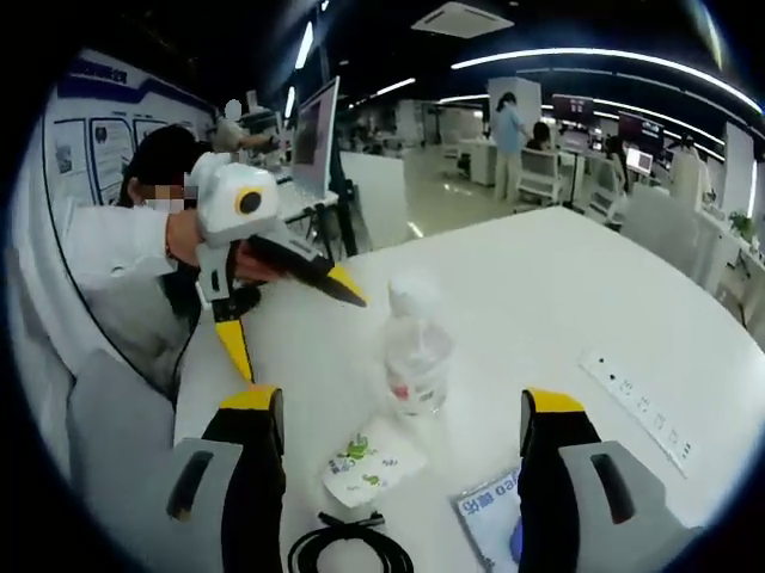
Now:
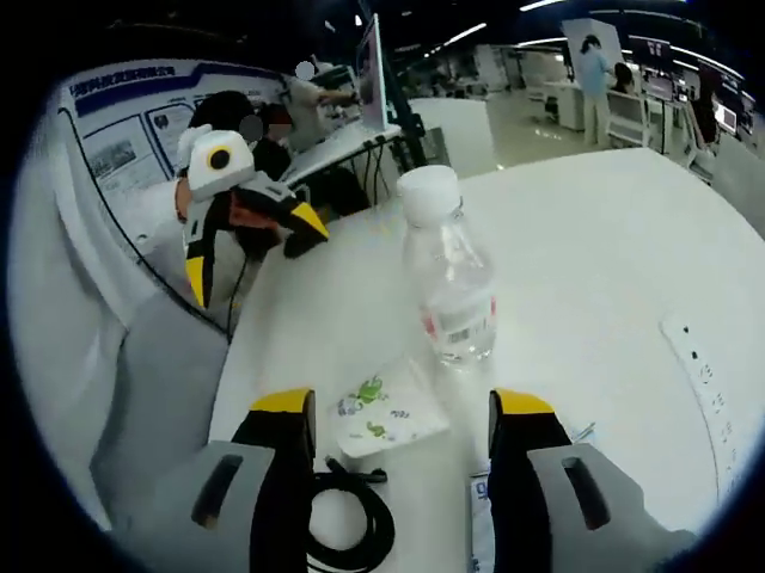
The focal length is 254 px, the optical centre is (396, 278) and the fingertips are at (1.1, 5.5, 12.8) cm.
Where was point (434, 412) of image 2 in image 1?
[417, 455]
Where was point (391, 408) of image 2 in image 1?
[381, 459]
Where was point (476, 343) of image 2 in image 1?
[435, 399]
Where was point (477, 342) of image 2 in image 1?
[436, 398]
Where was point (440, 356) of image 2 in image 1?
[399, 413]
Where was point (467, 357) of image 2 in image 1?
[424, 412]
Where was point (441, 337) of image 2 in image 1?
[414, 398]
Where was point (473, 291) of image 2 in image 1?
[441, 363]
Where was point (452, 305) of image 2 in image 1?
[423, 373]
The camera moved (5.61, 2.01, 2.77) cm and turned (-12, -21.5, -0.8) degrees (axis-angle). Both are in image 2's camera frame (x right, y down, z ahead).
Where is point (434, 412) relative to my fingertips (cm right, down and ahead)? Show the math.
In image 1: (417, 455)
Lens distortion: large, but it has little effect on this depth
With the camera's turn undone = (417, 455) rotated by (12, 21.5, 0.8) degrees = (510, 399)
Disparity in x = 510 - 434 = 76 px
Pixels from centre = 510 - 396 = 114 px
Depth = (focal length × move right - pixels from centre × move ahead) / disparity = (254 × 5.61 - 114 × 2.77) / 76 = (1424.94 - 315.78) / 76 = 1109.16 / 76 = 14.6 cm
Right of the camera ≈ 2.4 cm
Down from the camera ≈ 8.7 cm
From the fingertips = (right, down, depth) - fingertips = (2.4, 8.7, 14.6) - (1.1, 5.5, 12.8) = (1.3, 3.2, 1.8) cm
Would the fingertips close on that exact spot? no
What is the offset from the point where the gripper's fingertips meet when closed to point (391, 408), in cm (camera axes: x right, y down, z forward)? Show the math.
In image 1: (381, 459)
Lens distortion: large, but it has little effect on this depth
With the camera's turn undone = (381, 459) rotated by (12, 21.5, 0.8) degrees = (473, 394)
Disparity in x = 473 - 391 = 82 px
Pixels from centre = 473 - 396 = 77 px
Depth = (focal length × move right - pixels from centre × move ahead) / disparity = (254 × 5.61 - 77 × 2.77) / 82 = (1424.94 - 213.29) / 82 = 1211.65 / 82 = 14.8 cm
Right of the camera ≈ -0.3 cm
Down from the camera ≈ 8.4 cm
From the fingertips = (right, down, depth) - fingertips = (-0.3, 8.4, 14.8) - (1.1, 5.5, 12.8) = (-1.4, 2.9, 2.0) cm
Would the fingertips close on that exact spot? no
